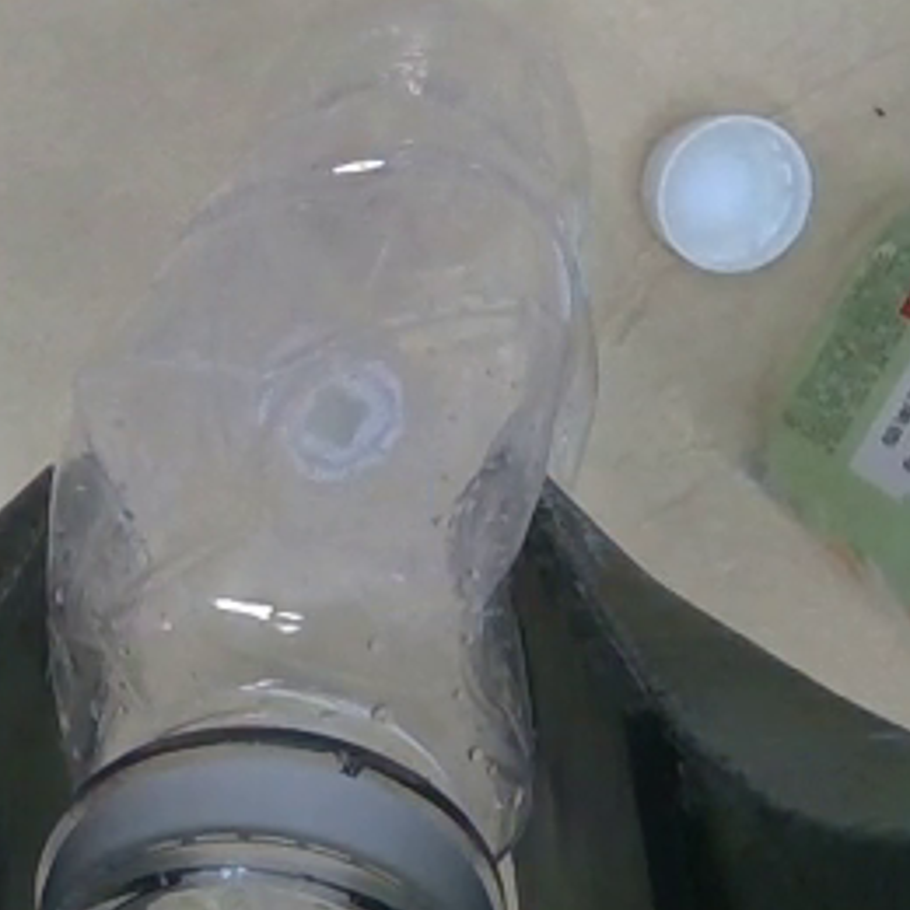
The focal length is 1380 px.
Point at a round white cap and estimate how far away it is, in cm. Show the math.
Pixel: (726, 180)
Opposite edges: (645, 194), (810, 194)
Span in the image = 810 − 645 = 165 px
True span ≈ 3.3 cm
Depth = focal length × true span ÷ span in the image = 1380 × 3.3 ÷ 165 = 27.6 cm
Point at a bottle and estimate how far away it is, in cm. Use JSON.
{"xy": [337, 400], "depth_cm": 12.8}
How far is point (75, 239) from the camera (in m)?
0.274
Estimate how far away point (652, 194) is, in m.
0.274
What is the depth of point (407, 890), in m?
0.098
